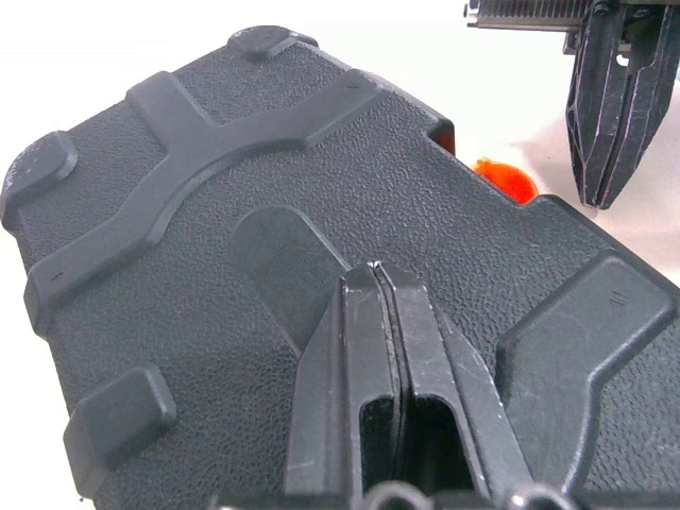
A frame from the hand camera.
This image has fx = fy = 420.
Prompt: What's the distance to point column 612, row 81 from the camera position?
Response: Point column 612, row 81 sits about 14.6 cm away.

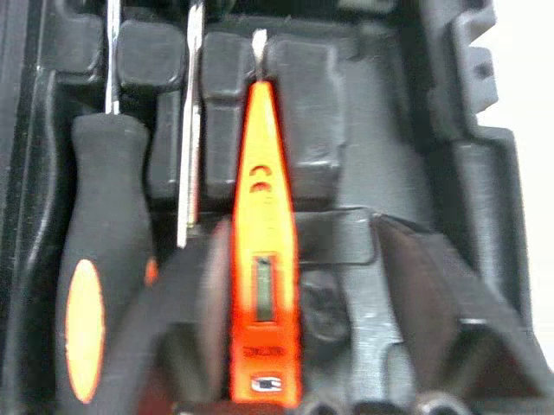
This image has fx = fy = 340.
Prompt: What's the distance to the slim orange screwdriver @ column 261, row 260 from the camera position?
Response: The slim orange screwdriver @ column 261, row 260 sits about 8.8 cm away.

